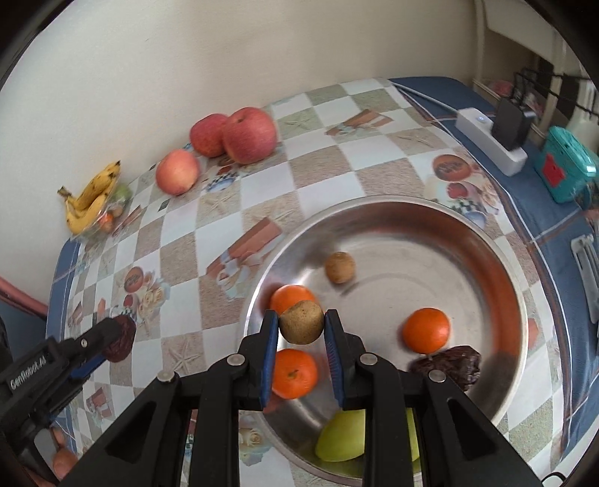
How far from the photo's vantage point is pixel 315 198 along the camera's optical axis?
0.747ft

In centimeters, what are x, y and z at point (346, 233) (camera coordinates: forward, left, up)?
(19.7, -4.1, 2.1)

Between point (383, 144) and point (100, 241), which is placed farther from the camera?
point (100, 241)

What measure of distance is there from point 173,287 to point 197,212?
0.330 ft

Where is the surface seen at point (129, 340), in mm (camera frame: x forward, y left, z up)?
(133, 129, -63)

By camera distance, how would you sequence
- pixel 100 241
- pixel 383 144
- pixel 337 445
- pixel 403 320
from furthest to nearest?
1. pixel 100 241
2. pixel 383 144
3. pixel 403 320
4. pixel 337 445

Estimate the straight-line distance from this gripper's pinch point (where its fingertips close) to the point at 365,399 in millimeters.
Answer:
68

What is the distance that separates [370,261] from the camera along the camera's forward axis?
0.636 feet

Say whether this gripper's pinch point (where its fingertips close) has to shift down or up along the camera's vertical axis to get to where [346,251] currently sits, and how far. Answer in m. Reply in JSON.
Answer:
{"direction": "up", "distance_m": 0.041}

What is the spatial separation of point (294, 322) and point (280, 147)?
263mm

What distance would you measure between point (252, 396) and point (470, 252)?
7.49 inches

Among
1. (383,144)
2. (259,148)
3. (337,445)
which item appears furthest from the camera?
(259,148)

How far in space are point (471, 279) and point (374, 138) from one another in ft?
0.654

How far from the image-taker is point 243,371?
0.240 feet

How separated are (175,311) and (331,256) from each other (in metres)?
0.183

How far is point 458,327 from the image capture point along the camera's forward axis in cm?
14.9

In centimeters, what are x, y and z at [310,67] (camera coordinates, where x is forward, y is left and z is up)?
(30.6, -2.2, 33.7)

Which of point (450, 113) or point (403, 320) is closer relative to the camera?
point (403, 320)

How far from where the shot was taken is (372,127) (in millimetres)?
270

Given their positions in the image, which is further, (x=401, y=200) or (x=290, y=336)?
(x=401, y=200)

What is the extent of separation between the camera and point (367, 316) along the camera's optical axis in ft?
0.582

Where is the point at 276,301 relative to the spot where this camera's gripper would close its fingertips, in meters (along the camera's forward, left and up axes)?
(0.044, 0.018, 0.003)

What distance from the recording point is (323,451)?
0.372 ft

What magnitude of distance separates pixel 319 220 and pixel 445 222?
4.30 inches

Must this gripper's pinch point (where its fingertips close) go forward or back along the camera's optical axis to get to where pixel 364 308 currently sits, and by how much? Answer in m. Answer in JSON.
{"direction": "forward", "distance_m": 0.051}

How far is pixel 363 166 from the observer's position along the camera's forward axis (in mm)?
227

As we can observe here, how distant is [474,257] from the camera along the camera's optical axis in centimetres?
15.2
